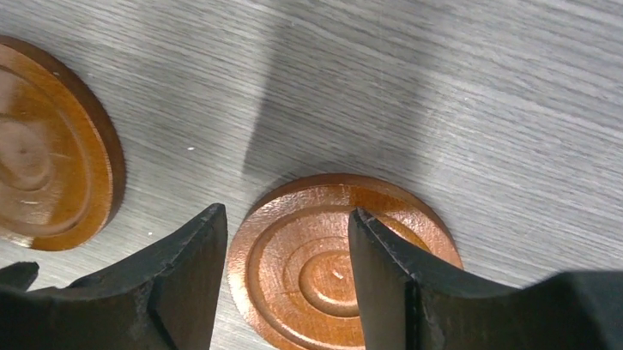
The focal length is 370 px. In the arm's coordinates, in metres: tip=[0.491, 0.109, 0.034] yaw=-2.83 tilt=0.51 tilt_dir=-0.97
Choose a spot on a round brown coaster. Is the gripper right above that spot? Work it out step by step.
Round brown coaster: at (34, 184)
Spot straight below the gripper: (290, 202)
Gap right in the image ≈ -0.130 m
Gap up in the image ≈ -0.002 m
Image right, in the arm's axes = (cos(yaw), sin(yaw)) = (cos(-2.83), sin(-2.83)) = (-0.952, -0.307)
Image up, in the arm's axes = (-sin(yaw), cos(yaw)) = (0.307, -0.952)
Move = gap right · image right + gap up · image up = -0.130 · (-0.952, -0.307) + (-0.002) · (0.307, -0.952) = (0.123, 0.042) m
New position = tip + move = (0.491, 0.109) + (0.123, 0.042) = (0.614, 0.151) m
Length of the move = √(0.123² + 0.042²) = 0.130 m
Lined up (within 0.02 m)? 0.130 ≥ 0.02, so no
